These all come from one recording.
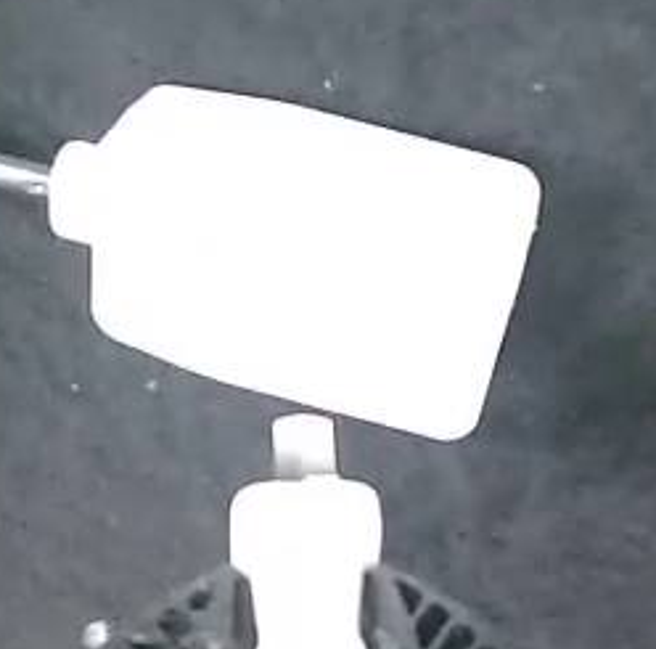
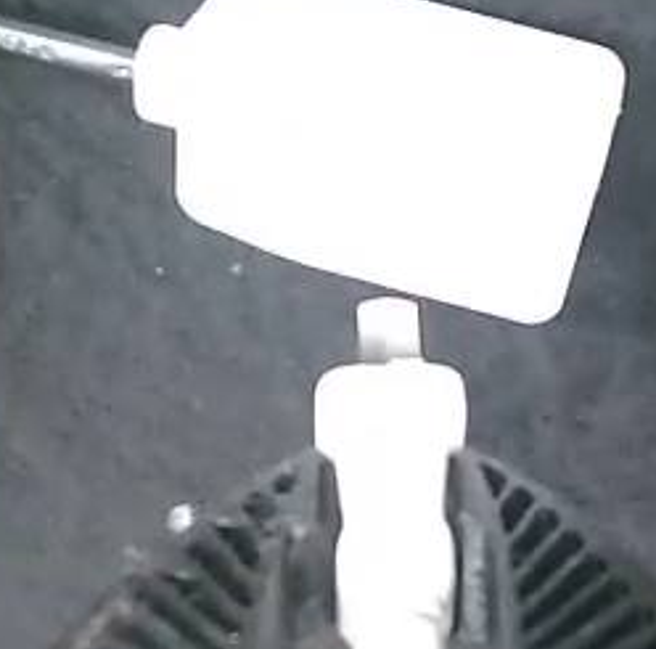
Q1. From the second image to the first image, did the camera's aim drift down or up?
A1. up

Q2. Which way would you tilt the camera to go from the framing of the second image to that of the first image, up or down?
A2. up

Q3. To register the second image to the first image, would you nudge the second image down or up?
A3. down

